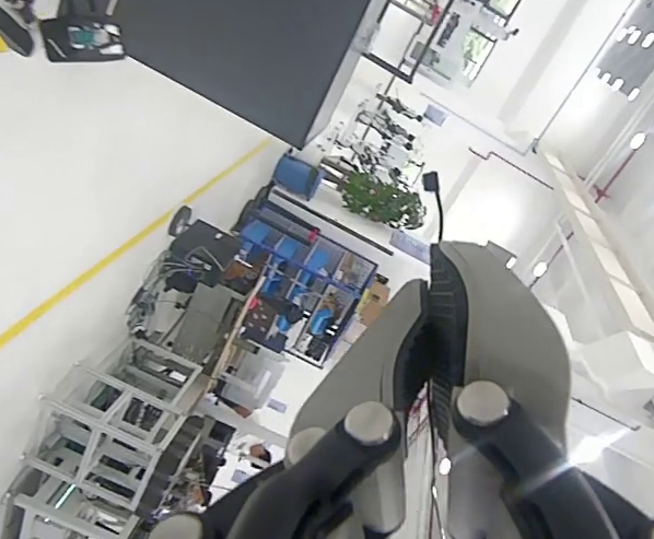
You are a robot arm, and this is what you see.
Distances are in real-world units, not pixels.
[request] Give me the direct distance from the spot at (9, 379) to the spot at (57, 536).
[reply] 1.84 m
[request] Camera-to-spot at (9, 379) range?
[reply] 3.09 m
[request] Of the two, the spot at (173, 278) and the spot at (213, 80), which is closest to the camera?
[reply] The spot at (213, 80)
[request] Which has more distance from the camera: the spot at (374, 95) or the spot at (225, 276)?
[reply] The spot at (374, 95)
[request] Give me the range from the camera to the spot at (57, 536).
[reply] 4.20 m
